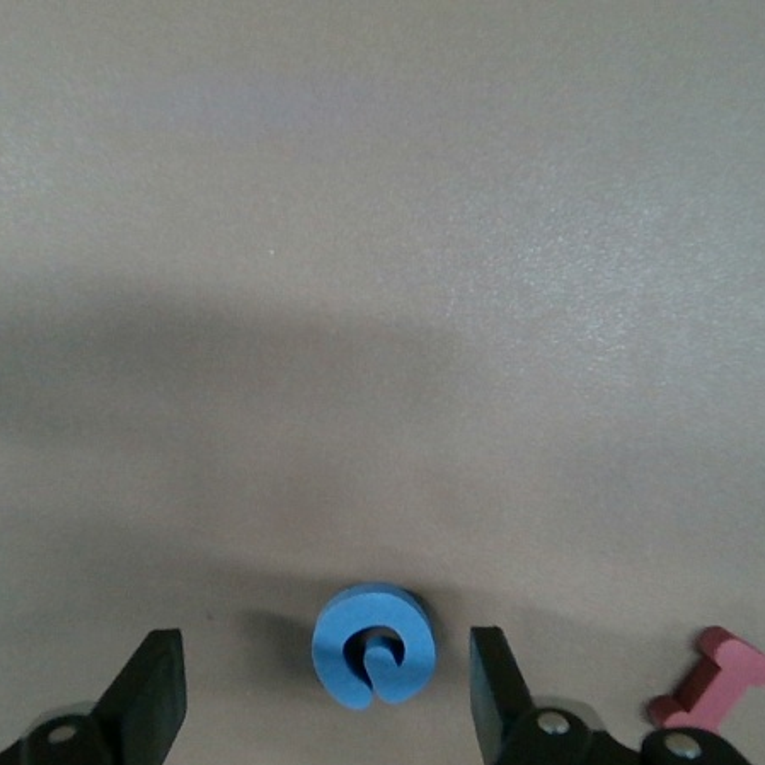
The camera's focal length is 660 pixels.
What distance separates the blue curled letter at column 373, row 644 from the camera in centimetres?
16.8 cm
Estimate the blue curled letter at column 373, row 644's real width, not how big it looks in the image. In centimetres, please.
3.1 cm
